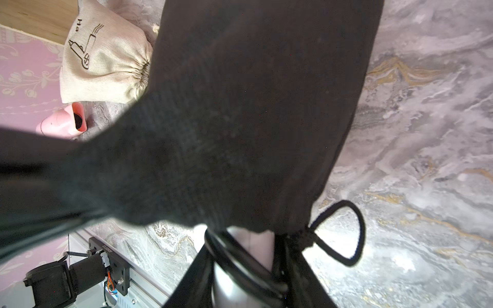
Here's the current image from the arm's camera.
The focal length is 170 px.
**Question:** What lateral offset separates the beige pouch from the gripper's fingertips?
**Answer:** About 8.3 inches to the left.

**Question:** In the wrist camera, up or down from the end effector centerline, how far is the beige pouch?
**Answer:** Jog 3.9 inches up.

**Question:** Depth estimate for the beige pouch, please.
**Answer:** The depth is 10.2 inches.

